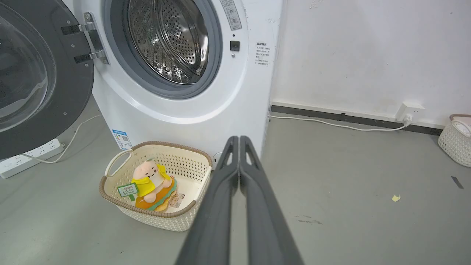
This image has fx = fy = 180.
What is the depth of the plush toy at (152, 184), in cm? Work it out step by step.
True span: about 14.0 cm
Edges: (132, 180), (175, 190)
Span in the image = sqrt((175 - 132)^2 + (190 - 180)^2) = 44 px
Depth = focal length * true span / span in the image = 180 * 14.0 / 44 = 57.3 cm
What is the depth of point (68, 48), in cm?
45.1
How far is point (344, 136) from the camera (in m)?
0.909
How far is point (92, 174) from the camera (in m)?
0.720
